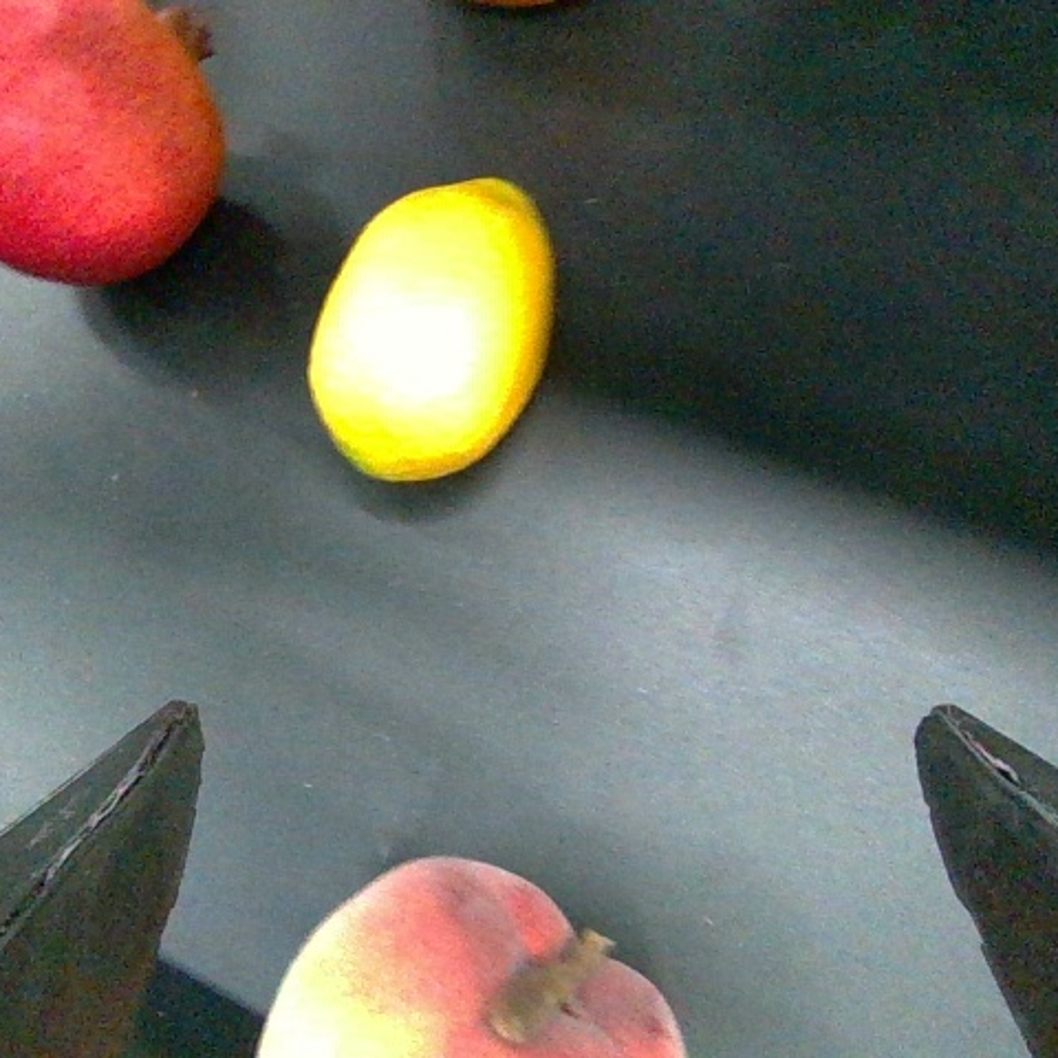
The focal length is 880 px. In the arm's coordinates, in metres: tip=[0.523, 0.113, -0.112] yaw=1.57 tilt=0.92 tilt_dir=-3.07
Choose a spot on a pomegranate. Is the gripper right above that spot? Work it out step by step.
Pomegranate: at (51, 133)
Where the gripper would land: (556, 824)
Gap right in the image: about -0.117 m
Gap up in the image: about 0.153 m
Image right, in the arm's axes = (cos(yaw), sin(yaw)) = (cos(1.57), sin(1.57)) = (0.001, 1.000)
Image up, in the arm's axes = (-sin(yaw), cos(yaw)) = (-1.000, 0.001)
Move = gap right * image right + gap up * image up = -0.117 * (0.001, 1.000) + 0.153 * (-1.000, 0.001) = (-0.153, -0.117) m
New position = tip + move = (0.523, 0.113) + (-0.153, -0.117) = (0.370, -0.004) m
Length of the move = sqrt((-0.153)^2 + (-0.117)^2) = 0.193 m
Lined up (within 0.02 m)? 0.193 >= 0.02, so no
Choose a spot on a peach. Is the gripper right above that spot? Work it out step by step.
Peach: at (468, 973)
Where the gripper would land: (556, 824)
Gap right in the image: about -0.016 m
Gap up in the image: about -0.029 m
Image right, in the arm's axes = (cos(yaw), sin(yaw)) = (cos(1.57), sin(1.57)) = (0.001, 1.000)
Image up, in the arm's axes = (-sin(yaw), cos(yaw)) = (-1.000, 0.001)
Move = gap right * image right + gap up * image up = -0.016 * (0.001, 1.000) + (-0.029) * (-1.000, 0.001) = (0.029, -0.016) m
New position = tip + move = (0.523, 0.113) + (0.029, -0.016) = (0.552, 0.097) m
Length of the move = sqrt(0.029^2 + (-0.016)^2) = 0.033 m
Lined up (within 0.02 m)? 0.033 >= 0.02, so no
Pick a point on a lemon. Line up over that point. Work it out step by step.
Lemon: at (430, 331)
Where the gripper would land: (556, 824)
Gap right in the image: about -0.026 m
Gap up in the image: about 0.104 m
Image right, in the arm's axes = (cos(yaw), sin(yaw)) = (cos(1.57), sin(1.57)) = (0.001, 1.000)
Image up, in the arm's axes = (-sin(yaw), cos(yaw)) = (-1.000, 0.001)
Move = gap right * image right + gap up * image up = -0.026 * (0.001, 1.000) + 0.104 * (-1.000, 0.001) = (-0.104, -0.026) m
New position = tip + move = (0.523, 0.113) + (-0.104, -0.026) = (0.419, 0.087) m
Length of the move = sqrt((-0.104)^2 + (-0.026)^2) = 0.107 m
Lined up to begin with (within 0.02 m)? 0.107 >= 0.02, so no
